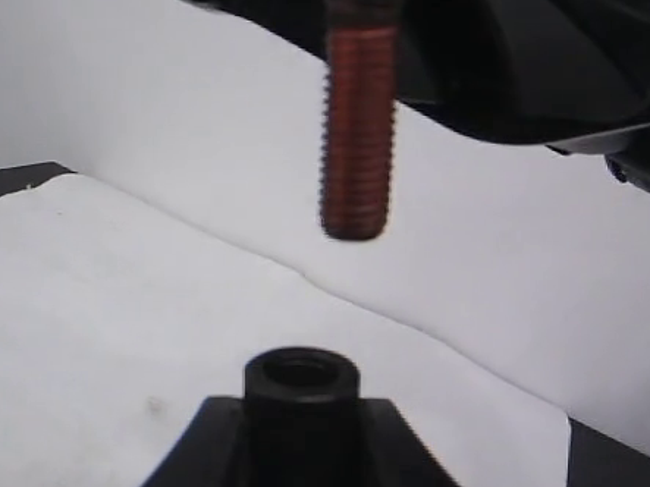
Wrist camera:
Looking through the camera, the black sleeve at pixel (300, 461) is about 4.1 inches away.
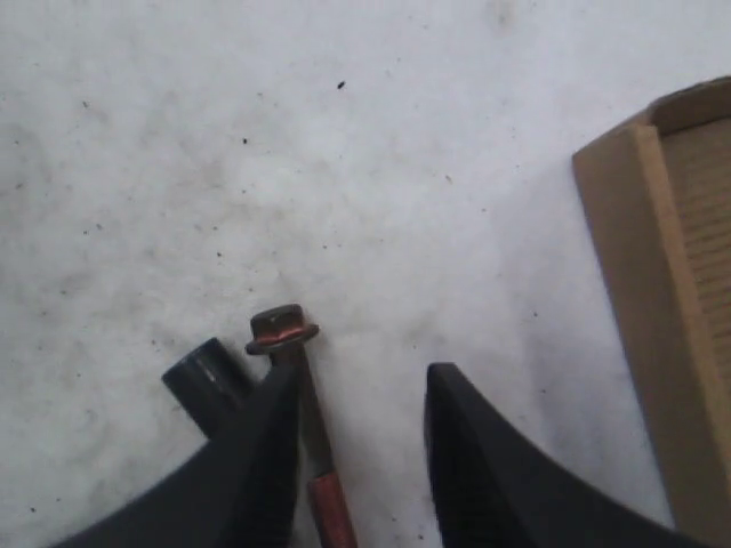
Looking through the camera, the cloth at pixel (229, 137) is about 6.5 inches away.
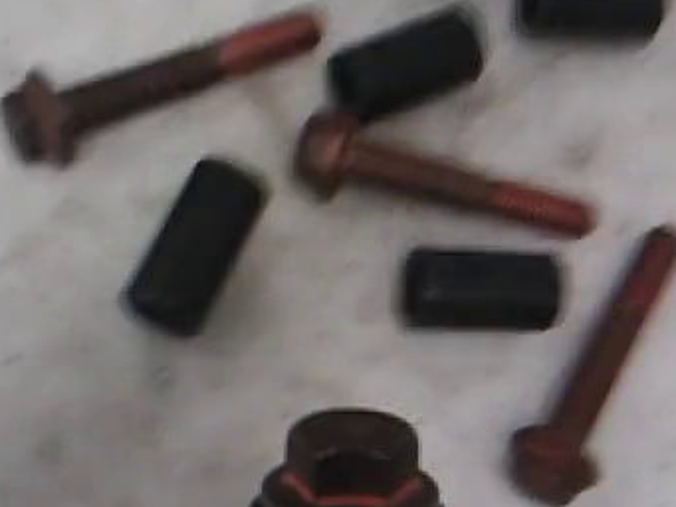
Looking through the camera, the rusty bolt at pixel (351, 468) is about 4.1 inches away.
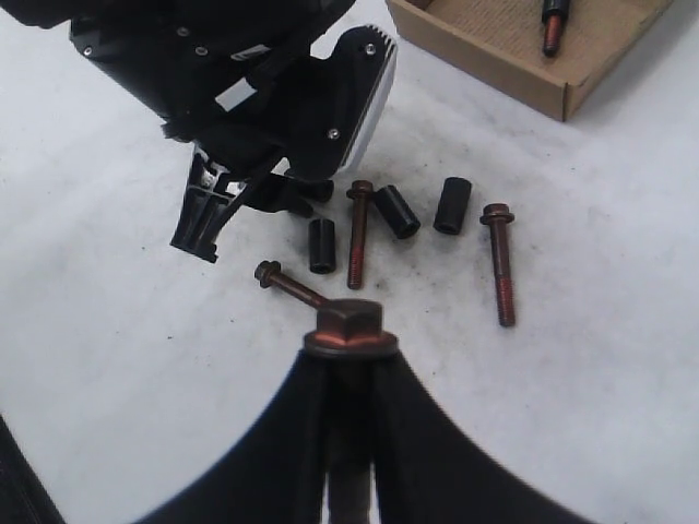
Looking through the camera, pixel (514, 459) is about 11.3 inches away.
